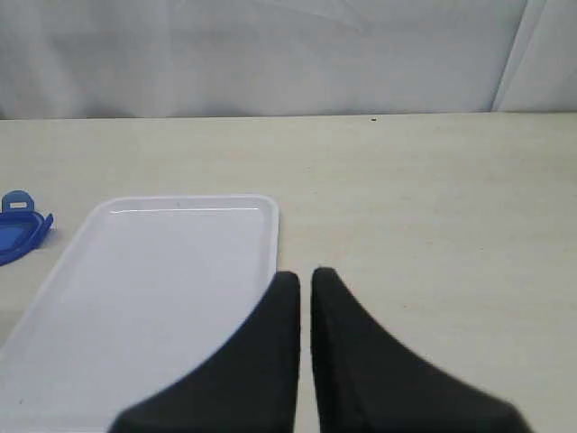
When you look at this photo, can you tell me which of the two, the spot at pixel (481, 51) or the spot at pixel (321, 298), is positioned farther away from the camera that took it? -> The spot at pixel (481, 51)
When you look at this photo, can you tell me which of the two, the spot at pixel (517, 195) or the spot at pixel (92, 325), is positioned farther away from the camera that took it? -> The spot at pixel (517, 195)
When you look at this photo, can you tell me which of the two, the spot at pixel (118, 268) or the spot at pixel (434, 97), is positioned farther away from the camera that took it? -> The spot at pixel (434, 97)
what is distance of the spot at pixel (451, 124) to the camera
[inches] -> 26.4 in
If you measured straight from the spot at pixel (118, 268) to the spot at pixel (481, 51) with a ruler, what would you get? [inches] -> 21.8 in
